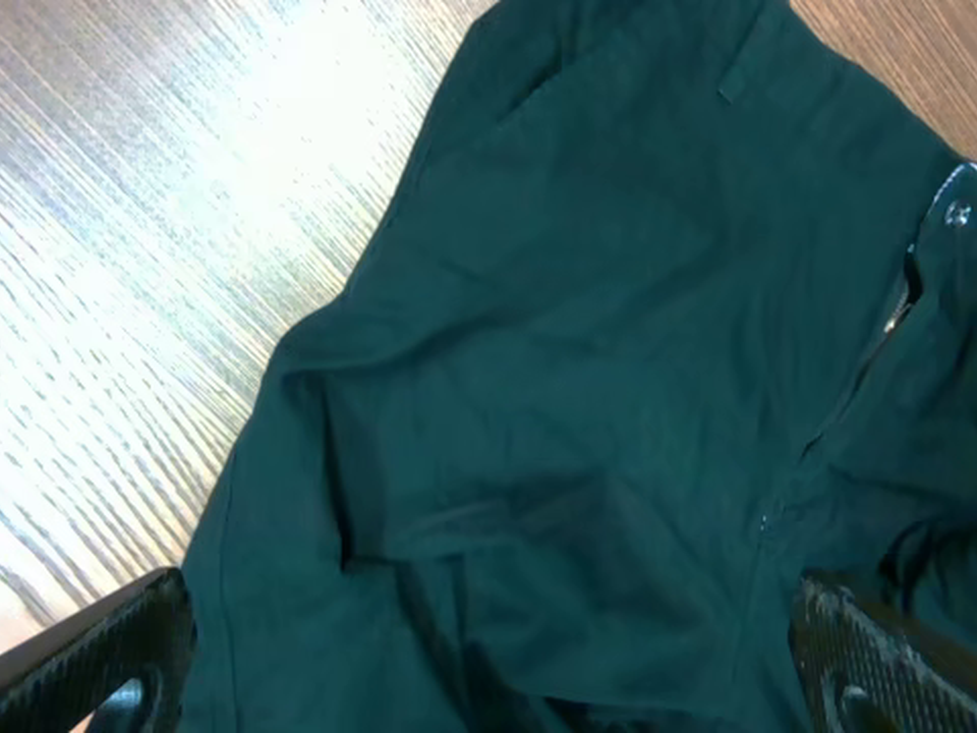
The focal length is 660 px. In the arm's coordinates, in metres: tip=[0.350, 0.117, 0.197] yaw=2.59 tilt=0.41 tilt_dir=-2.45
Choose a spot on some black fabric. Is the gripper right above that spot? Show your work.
Black fabric: pixel (603, 420)
Going straight down, the gripper lands at: (433, 409)
Offset right in the picture ≈ 0.079 m
Offset up in the picture ≈ -0.005 m
Picture right, in the arm's axes = (cos(yaw), sin(yaw)) = (cos(2.59), sin(2.59)) = (-0.852, 0.524)
Picture up, in the arm's axes = (-sin(yaw), cos(yaw)) = (-0.524, -0.852)
Move = offset right · picture right + offset up · picture up = 0.079 · (-0.852, 0.524) + (-0.005) · (-0.524, -0.852) = (-0.065, 0.046) m
New position = tip + move = (0.350, 0.117) + (-0.065, 0.046) = (0.285, 0.163) m
Distance to move = √((-0.065)² + 0.046²) = 0.080 m
Lined up (within 0.02 m)? 0.080 ≥ 0.02, so no
